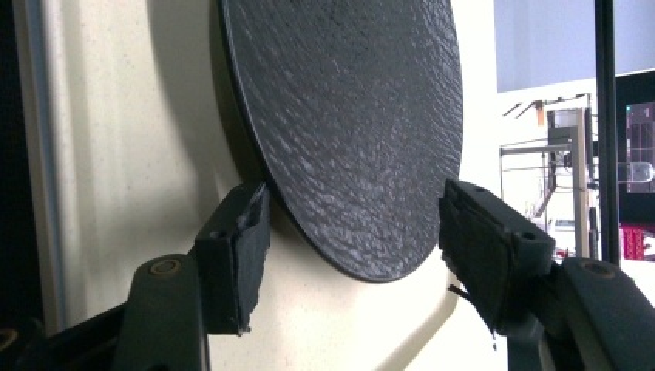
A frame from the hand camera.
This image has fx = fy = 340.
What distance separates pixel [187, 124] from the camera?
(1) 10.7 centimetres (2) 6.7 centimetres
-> (1) 10.7 centimetres
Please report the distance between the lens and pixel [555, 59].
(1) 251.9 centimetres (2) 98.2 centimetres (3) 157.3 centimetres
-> (3) 157.3 centimetres
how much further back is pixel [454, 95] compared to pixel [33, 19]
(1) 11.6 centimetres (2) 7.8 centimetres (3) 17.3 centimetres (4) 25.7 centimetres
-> (3) 17.3 centimetres
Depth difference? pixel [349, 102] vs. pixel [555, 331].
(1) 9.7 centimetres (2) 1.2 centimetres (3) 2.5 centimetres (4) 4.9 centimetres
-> (1) 9.7 centimetres
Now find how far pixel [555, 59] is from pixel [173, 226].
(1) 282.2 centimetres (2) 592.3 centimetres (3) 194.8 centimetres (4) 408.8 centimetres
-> (3) 194.8 centimetres
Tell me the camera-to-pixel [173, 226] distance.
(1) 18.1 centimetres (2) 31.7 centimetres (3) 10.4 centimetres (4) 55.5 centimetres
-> (3) 10.4 centimetres
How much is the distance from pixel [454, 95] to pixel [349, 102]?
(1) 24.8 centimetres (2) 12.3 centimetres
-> (2) 12.3 centimetres
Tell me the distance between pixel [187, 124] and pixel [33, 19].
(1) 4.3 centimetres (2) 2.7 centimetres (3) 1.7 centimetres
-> (1) 4.3 centimetres
